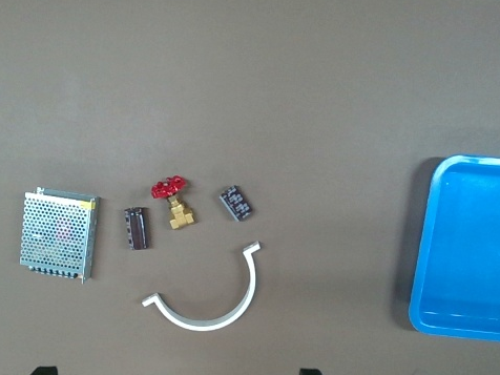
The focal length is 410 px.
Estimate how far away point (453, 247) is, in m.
0.61
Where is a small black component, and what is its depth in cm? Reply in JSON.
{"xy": [232, 198], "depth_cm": 59.5}
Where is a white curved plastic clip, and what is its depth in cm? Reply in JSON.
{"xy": [202, 326], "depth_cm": 63.1}
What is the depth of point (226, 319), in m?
0.62
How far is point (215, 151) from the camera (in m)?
0.61
